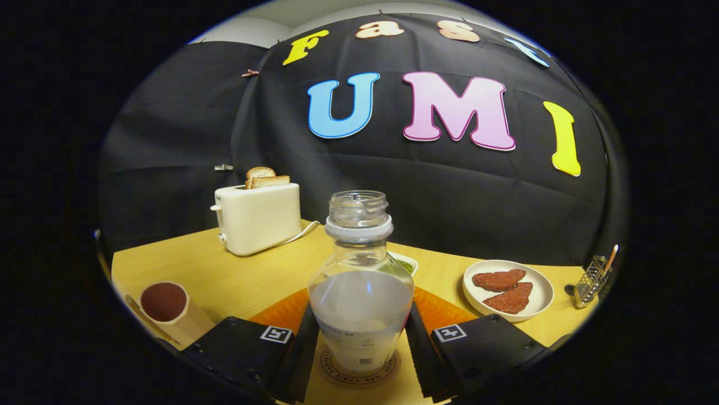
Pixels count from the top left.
1. What's the camera depth reading for the spot at (394, 181) in millimeters? Leave out the unit.
550
2. please estimate depth for the spot at (259, 133)
Answer in millimeters. Leave out the unit.
810
3. Between the spot at (447, 272) and the spot at (402, 292), which is nearer the lens?
spot at (402, 292)
4. How far away does the spot at (397, 98) sit from the point where this was shot in millimeters? Leave out the unit.
508
5. Depth estimate for the spot at (384, 87), please. Answer in millimeters. Leave out the unit.
519
6. Taking depth into account, what's the distance between the spot at (402, 292) and the spot at (447, 272) in millimeters? Leave out the unit.
286
7. Is distance camera to the spot at (236, 166) smaller than 500 millimeters?
No.
8. How far is the spot at (394, 181) away from the spot at (397, 98) in millimeters? Leave out the unit.
322
